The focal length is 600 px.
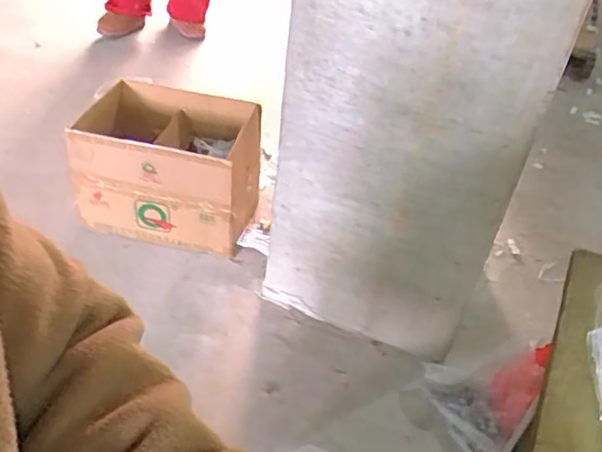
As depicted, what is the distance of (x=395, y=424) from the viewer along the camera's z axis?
4.032 feet

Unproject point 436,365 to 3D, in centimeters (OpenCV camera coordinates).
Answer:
(28.4, 29.4, 125.8)

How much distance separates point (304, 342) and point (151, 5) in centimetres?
148.1

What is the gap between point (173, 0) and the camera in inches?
84.04

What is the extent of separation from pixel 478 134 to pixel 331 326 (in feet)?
1.964

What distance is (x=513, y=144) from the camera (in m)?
0.943

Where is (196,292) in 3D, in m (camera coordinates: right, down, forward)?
(-0.244, 0.156, 1.398)

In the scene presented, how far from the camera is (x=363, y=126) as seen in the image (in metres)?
1.035

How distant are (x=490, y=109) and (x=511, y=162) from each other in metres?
0.109

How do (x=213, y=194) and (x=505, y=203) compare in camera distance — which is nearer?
(x=505, y=203)

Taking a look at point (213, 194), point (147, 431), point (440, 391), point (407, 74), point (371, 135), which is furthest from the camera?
point (213, 194)

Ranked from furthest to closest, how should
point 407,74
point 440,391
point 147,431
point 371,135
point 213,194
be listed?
point 213,194
point 440,391
point 371,135
point 407,74
point 147,431

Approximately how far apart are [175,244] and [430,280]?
662 millimetres

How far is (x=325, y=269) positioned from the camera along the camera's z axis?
4.197 feet

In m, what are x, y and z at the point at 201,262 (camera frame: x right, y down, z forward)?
(-0.254, 0.092, 1.526)

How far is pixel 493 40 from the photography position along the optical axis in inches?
33.52

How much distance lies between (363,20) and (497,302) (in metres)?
0.876

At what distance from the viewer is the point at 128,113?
159.9 cm

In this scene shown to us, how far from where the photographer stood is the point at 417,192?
1.072 meters

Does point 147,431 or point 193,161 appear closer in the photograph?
point 147,431

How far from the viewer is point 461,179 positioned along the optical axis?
102.2cm

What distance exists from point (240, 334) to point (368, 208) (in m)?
0.411

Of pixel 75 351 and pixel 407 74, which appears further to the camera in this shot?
pixel 407 74
